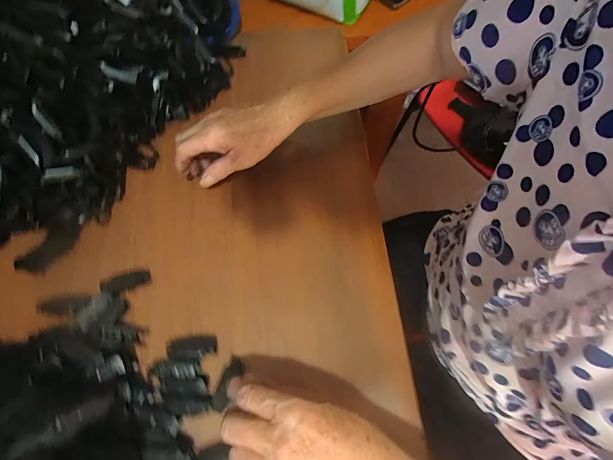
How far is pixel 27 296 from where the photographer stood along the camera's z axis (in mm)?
372

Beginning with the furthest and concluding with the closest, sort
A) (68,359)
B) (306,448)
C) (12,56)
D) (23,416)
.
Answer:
(12,56)
(68,359)
(23,416)
(306,448)

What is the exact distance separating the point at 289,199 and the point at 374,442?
273mm

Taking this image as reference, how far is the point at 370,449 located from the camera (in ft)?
0.824

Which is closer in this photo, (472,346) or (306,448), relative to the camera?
(306,448)

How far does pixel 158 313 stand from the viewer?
0.378m

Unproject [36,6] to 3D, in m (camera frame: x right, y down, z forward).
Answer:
(-0.339, -0.281, 0.431)

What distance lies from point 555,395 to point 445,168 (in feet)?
3.199

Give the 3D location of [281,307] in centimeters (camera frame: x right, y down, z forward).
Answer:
(-2.8, 8.6, 38.1)

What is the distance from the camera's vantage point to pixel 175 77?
1.638 feet

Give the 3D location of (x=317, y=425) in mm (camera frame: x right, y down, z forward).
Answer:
(8, 144, 252)

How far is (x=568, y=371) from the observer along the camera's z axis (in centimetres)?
26.1

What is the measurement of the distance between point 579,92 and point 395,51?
205mm

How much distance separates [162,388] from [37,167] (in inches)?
11.91

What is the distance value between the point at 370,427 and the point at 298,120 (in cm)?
30.0

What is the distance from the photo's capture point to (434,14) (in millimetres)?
384

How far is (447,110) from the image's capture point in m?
0.952

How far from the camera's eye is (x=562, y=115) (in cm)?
25.4

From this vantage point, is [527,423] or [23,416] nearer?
[23,416]

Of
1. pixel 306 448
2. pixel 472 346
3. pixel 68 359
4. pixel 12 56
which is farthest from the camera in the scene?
pixel 12 56

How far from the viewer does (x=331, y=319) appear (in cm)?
37.4

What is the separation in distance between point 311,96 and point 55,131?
0.310m

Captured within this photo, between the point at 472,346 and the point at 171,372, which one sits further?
the point at 472,346
